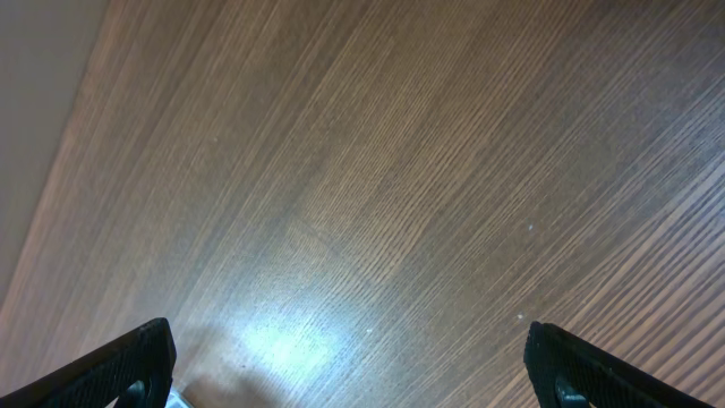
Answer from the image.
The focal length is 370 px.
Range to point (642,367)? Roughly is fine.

25 cm

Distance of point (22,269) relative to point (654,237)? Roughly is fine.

65 cm

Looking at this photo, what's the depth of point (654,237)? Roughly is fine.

24 cm

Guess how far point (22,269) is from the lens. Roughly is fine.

45 cm

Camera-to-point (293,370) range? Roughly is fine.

34 cm

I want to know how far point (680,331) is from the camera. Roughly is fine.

24 cm

